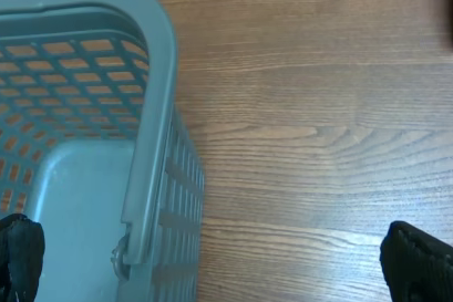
Seen from the wrist camera, the grey basket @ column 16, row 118 is offset from the fingertips by 22.5 centimeters left.
The approach-axis offset between the TCP and the grey basket is 30.1 centimeters.
